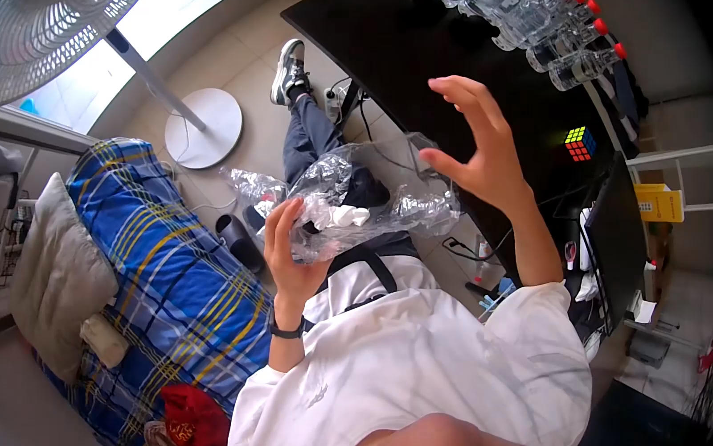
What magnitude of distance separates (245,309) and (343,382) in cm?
38.1

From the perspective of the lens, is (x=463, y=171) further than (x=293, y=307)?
No

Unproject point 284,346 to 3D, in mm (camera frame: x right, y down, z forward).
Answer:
(-111, 195, 392)

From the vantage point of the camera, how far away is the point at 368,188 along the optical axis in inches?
16.86

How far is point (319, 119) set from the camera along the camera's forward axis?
2.745 feet

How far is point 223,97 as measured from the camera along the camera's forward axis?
3.095ft

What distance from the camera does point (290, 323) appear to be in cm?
38.0

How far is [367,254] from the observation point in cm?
58.1

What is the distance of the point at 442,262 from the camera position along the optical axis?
125.1 cm

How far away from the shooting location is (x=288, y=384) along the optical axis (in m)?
0.362

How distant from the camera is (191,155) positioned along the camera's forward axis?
3.086 feet

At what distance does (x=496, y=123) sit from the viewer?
232 millimetres

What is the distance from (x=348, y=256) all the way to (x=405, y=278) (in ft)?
0.423

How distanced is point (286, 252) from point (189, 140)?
0.934 meters

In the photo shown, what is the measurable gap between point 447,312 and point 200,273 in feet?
1.829

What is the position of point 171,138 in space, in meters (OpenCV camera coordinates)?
(-0.762, -0.360, 0.916)

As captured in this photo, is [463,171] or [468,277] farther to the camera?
[468,277]

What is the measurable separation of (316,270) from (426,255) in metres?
0.994

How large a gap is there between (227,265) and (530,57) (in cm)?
98.1

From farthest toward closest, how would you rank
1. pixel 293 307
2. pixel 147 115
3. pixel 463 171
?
pixel 147 115 → pixel 293 307 → pixel 463 171

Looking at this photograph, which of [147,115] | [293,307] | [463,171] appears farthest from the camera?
[147,115]

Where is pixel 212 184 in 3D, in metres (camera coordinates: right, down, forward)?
(-0.594, -0.165, 1.018)
